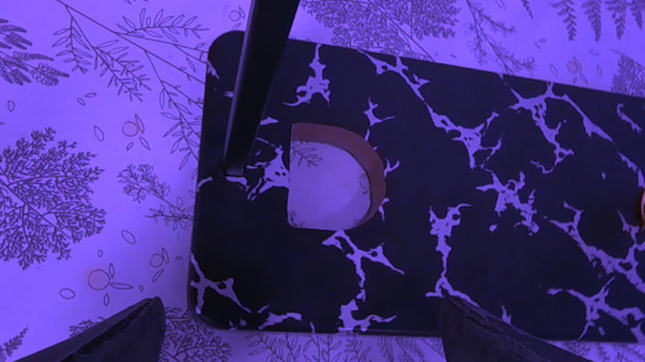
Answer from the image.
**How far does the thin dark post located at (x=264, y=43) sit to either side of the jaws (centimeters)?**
left by 1.0

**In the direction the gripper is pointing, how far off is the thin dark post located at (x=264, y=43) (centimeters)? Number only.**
4.3

